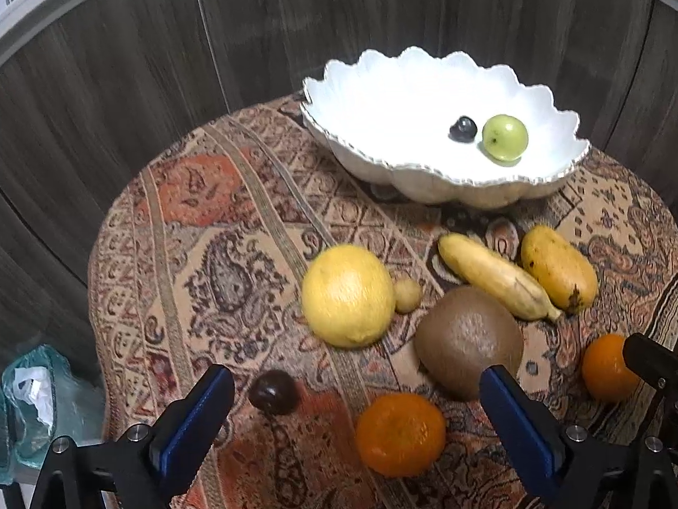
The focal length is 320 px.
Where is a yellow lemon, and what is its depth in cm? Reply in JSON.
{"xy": [347, 290], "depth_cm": 16.2}
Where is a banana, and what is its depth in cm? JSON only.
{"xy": [478, 265], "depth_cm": 20.1}
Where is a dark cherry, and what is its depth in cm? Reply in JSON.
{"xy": [273, 392], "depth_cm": 15.8}
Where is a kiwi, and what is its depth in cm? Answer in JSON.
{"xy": [469, 332], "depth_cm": 14.9}
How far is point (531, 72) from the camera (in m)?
0.381
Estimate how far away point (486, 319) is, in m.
0.152
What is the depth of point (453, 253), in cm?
21.2
